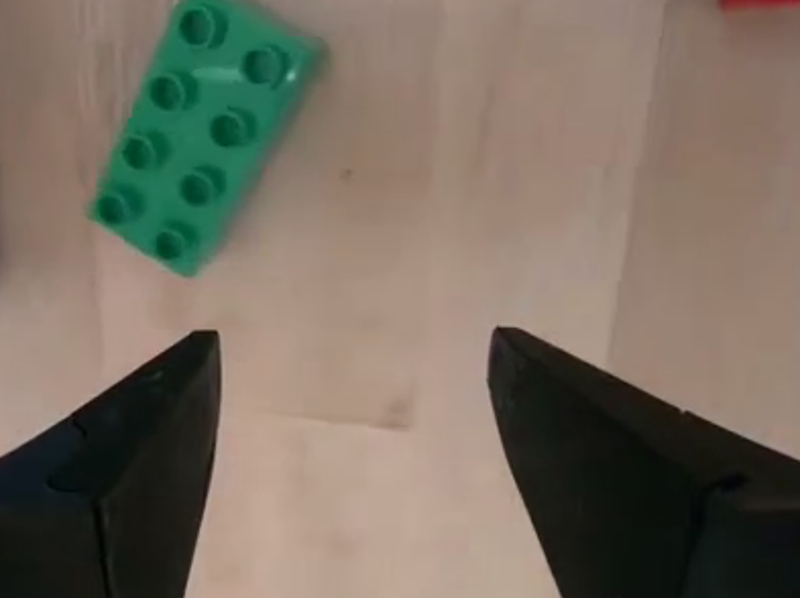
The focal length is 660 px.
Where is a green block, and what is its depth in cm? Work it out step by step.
Position in the image: (233, 66)
Endpoints: (132, 243), (261, 10)
Size in the image = sqrt((261 - 132)**2 + (243 - 10)**2) = 266 px
Actual size ~ 6.2 cm
Depth = focal length * actual size / size in the image = 660 * 6.2 / 266 = 15.4 cm
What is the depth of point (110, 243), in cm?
18.5
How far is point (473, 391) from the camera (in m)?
0.172
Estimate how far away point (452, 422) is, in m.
0.176
